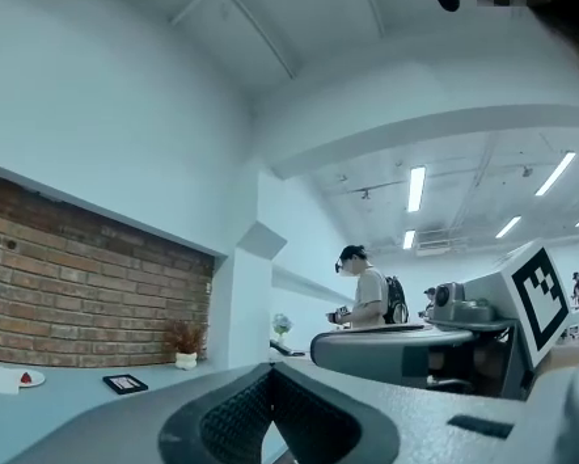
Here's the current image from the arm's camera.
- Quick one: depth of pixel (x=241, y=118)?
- Roughly 1688 mm from the viewpoint.
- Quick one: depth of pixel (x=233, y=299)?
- Roughly 1099 mm from the viewpoint.
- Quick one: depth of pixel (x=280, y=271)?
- Roughly 1855 mm from the viewpoint.
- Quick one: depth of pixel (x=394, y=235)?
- Roughly 4743 mm from the viewpoint.
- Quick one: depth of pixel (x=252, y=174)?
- Roughly 1385 mm from the viewpoint.
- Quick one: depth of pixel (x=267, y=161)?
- Roughly 1496 mm from the viewpoint.
